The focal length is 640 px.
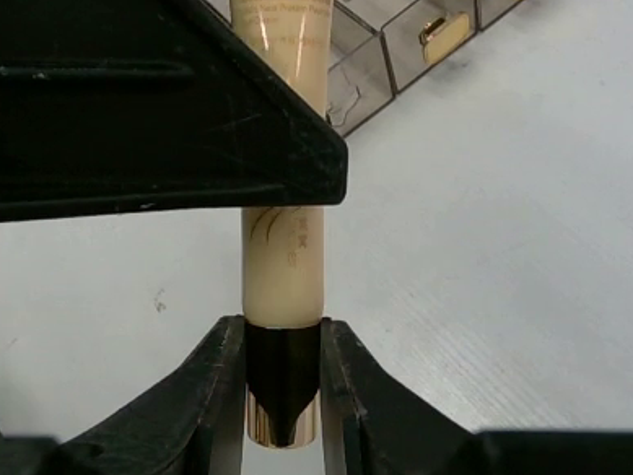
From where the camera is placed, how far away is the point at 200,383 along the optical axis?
100 millimetres

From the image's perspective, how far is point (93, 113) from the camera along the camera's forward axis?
108 millimetres

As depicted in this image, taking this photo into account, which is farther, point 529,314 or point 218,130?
point 529,314

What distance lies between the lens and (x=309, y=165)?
0.119 metres

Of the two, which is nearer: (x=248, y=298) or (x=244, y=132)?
(x=244, y=132)

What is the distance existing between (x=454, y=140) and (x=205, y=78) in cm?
34.7

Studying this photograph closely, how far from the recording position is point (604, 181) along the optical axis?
1.296ft

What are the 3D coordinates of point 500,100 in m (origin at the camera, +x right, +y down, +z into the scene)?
(0.124, -0.093, 0.442)

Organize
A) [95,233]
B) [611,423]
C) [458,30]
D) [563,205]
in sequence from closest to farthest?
[611,423] < [563,205] < [458,30] < [95,233]

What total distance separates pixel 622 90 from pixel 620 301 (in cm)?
14.8

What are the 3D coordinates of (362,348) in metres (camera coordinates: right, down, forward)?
(0.008, 0.021, 0.119)

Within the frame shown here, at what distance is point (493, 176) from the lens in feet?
1.364

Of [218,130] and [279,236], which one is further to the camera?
[279,236]

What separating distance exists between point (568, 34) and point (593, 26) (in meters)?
0.017

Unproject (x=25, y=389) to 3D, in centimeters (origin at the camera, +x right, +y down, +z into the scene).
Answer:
(-20.0, 10.4, 42.6)

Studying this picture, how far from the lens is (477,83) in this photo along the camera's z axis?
1.488 feet

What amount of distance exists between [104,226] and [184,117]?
1.283 ft

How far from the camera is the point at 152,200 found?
114 millimetres

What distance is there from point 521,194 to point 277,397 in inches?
11.98

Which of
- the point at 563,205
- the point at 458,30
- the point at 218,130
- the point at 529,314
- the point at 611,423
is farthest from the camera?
the point at 458,30

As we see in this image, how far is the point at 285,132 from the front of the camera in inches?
4.57

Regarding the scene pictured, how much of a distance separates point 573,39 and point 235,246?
273mm

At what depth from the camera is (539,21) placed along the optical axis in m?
0.466
